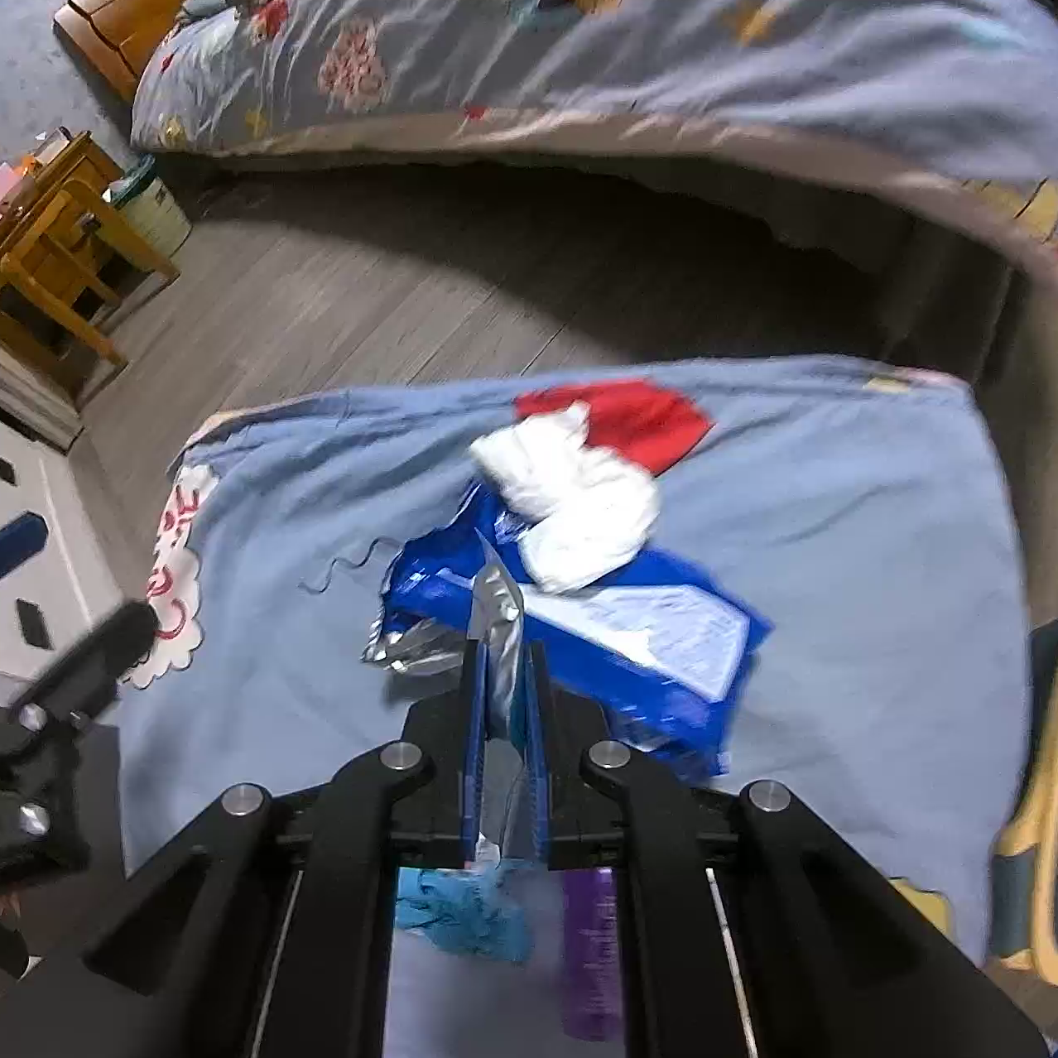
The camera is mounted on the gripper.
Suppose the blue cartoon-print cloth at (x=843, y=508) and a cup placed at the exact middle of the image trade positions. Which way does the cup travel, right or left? right
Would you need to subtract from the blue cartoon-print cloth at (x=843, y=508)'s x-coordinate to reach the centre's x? yes
